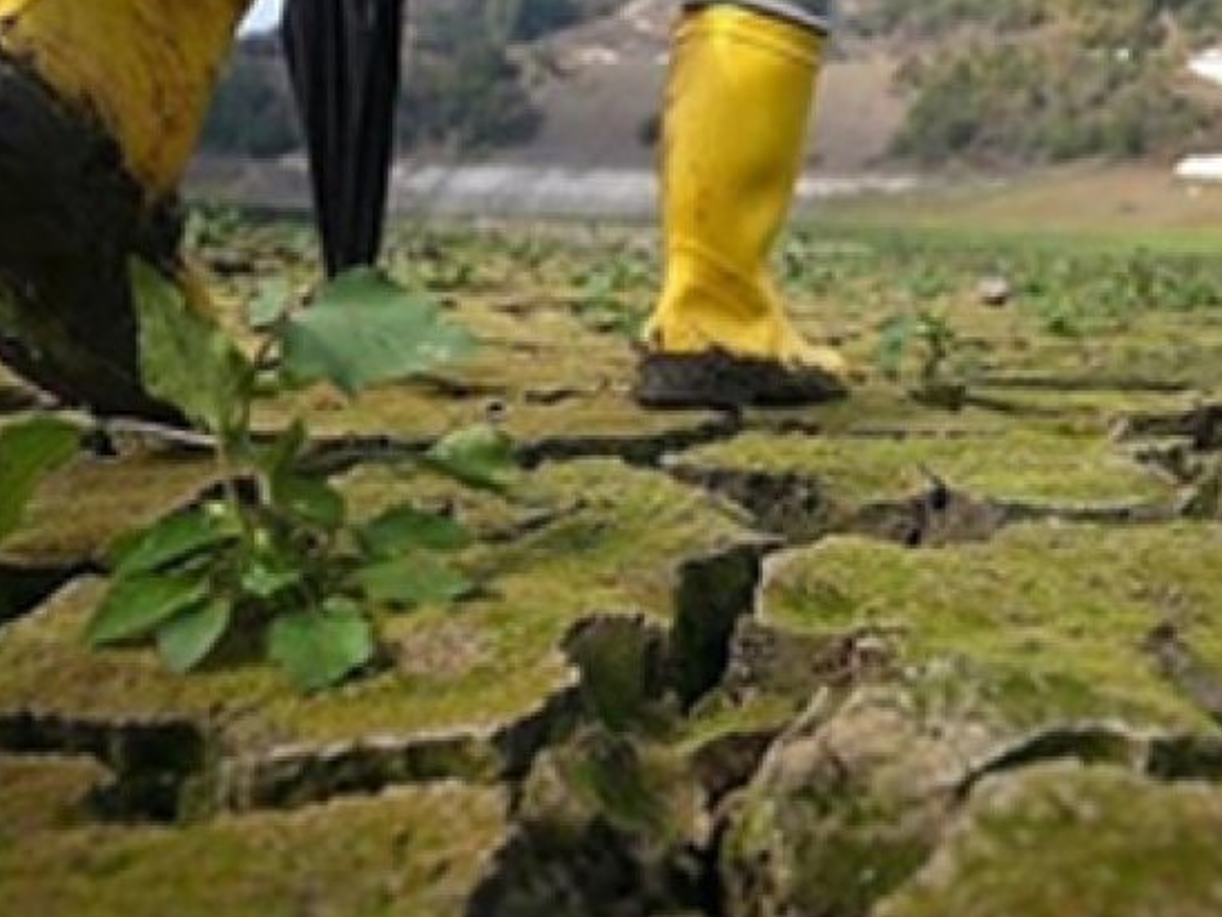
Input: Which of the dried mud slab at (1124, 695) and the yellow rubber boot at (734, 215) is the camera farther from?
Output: the yellow rubber boot
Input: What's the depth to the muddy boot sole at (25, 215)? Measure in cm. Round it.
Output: approx. 119 cm
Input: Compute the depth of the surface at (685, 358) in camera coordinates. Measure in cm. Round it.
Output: approx. 180 cm
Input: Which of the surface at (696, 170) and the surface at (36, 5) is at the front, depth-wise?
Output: the surface at (36, 5)
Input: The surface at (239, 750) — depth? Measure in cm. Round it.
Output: approx. 90 cm
